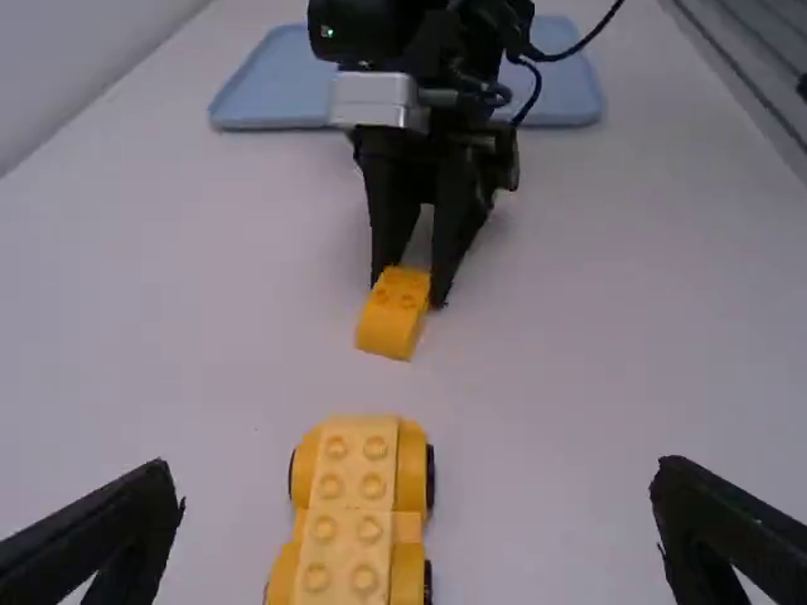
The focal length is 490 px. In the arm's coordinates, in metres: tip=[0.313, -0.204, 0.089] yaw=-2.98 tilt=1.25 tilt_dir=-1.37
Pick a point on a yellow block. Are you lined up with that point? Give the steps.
Yellow block: at (391, 324)
Spot straight below the gripper: below the picture
Gap right in the picture ≈ -0.026 m
Gap up in the picture ≈ 0.143 m
Picture right, in the arm's axes = (cos(yaw), sin(yaw)) = (cos(-2.98), sin(-2.98)) = (-0.987, -0.161)
Picture up, in the arm's axes = (-sin(yaw), cos(yaw)) = (0.161, -0.987)
Move = gap right × picture right + gap up × picture up = -0.026 × (-0.987, -0.161) + 0.143 × (0.161, -0.987) = (0.049, -0.137) m
Goal = tip + move = (0.313, -0.204) + (0.049, -0.137) = (0.362, -0.341) m
Length of the move = √(0.049² + (-0.137)²) = 0.145 m
Lined up (within 0.02 m)? 0.145 ≥ 0.02, so no
